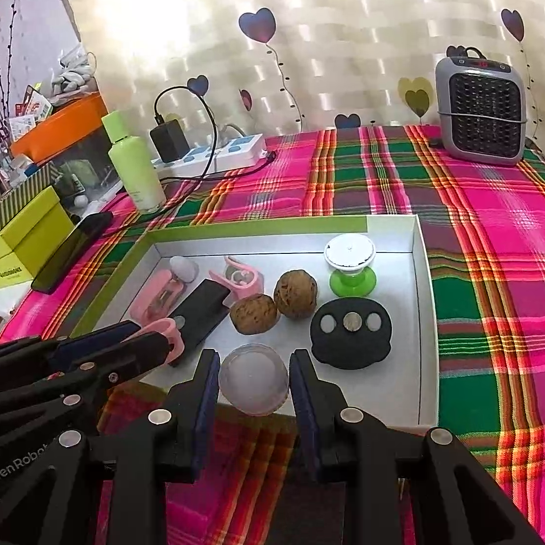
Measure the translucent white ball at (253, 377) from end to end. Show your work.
Actual size ≈ 3.0 cm
Edge pixels: (231, 352), (279, 407)
Size in the image = √((279 - 231)² + (407 - 352)²) = 73 px
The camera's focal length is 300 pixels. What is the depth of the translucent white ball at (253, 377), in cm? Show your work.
Distance = focal length × actual size / size in the image = 300 × 3.0 / 73 = 12.3 cm
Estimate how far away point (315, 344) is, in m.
0.164
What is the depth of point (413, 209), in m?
0.241
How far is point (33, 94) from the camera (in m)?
0.406
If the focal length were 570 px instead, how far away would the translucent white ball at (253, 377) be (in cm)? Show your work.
Distance = focal length × actual size / size in the image = 570 × 3.0 / 73 = 23.4 cm
